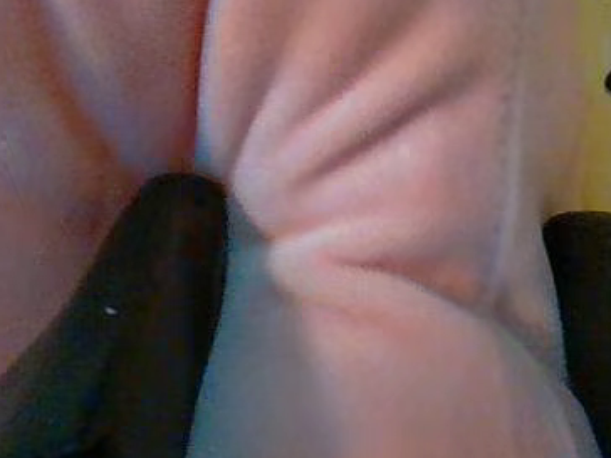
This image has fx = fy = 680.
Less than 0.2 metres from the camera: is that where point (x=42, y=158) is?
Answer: yes
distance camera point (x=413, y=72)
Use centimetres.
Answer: about 7.8 centimetres
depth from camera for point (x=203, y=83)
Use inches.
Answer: about 3.3 inches
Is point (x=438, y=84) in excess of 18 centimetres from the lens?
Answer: no
